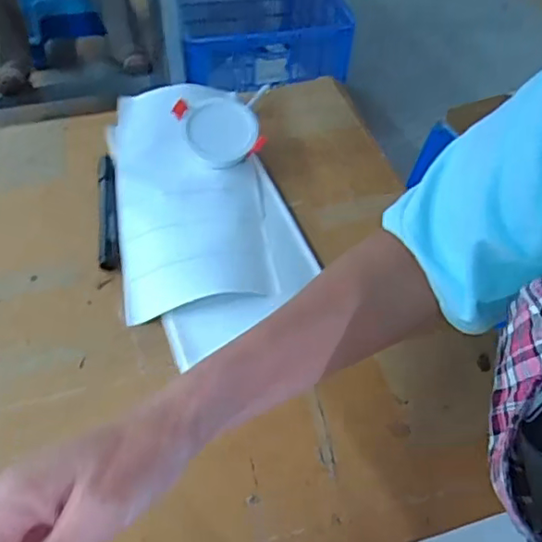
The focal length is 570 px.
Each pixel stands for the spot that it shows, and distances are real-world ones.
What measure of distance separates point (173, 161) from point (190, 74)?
131.4cm

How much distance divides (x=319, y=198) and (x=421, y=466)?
26.4cm

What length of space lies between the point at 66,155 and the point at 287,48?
1.205 metres

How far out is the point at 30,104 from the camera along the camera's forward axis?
1757 millimetres

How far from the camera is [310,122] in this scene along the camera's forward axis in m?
0.595

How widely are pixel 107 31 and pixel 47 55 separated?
11.62 inches

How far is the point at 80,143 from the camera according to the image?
1.925 feet

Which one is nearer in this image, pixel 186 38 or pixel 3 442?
pixel 3 442

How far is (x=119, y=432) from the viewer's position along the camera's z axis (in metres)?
0.256

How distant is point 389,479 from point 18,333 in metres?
0.293

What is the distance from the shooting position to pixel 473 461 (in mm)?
379

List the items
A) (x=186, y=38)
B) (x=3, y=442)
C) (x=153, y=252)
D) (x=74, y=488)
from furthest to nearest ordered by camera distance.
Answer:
1. (x=186, y=38)
2. (x=153, y=252)
3. (x=3, y=442)
4. (x=74, y=488)

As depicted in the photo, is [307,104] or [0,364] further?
[307,104]

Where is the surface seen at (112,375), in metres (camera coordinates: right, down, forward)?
(-0.116, 0.077, 0.418)

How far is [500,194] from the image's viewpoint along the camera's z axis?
0.282 m

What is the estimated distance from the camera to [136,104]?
612 mm

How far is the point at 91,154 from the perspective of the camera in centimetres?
57.2

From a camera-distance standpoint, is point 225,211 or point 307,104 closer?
point 225,211

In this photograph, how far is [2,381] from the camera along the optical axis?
0.412 m

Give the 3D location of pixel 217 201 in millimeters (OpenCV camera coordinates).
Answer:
(-48, -63, 518)

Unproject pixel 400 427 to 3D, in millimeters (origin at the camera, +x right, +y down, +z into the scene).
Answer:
(89, 108, 395)

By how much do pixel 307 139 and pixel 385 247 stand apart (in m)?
0.244

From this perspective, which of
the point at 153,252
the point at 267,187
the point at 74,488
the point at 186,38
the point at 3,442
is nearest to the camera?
the point at 74,488
